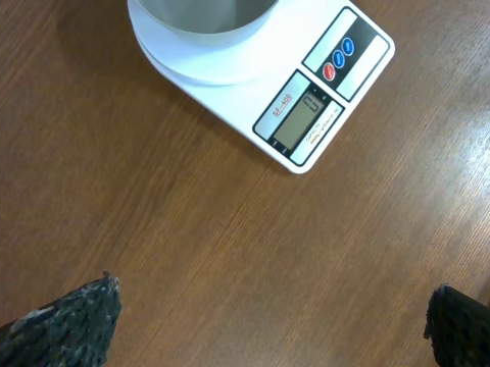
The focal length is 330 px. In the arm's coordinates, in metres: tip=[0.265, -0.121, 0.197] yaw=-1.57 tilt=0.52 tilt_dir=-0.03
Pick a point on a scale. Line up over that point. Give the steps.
Scale: pixel (284, 82)
Going straight down, the gripper lands at: (272, 235)
Gap right in the image: about 0.007 m
Gap up in the image: about 0.134 m
Image right, in the arm's axes = (cos(yaw), sin(yaw)) = (cos(-1.57), sin(-1.57)) = (0.001, -1.000)
Image up, in the arm's axes = (-sin(yaw), cos(yaw)) = (1.000, 0.001)
Move = gap right * image right + gap up * image up = 0.007 * (0.001, -1.000) + 0.134 * (1.000, 0.001) = (0.134, -0.007) m
Target = tip + move = (0.265, -0.121) + (0.134, -0.007) = (0.399, -0.128) m
Length of the move = sqrt(0.134^2 + (-0.007)^2) = 0.134 m
Lined up to begin with (within 0.02 m)? 0.134 >= 0.02, so no
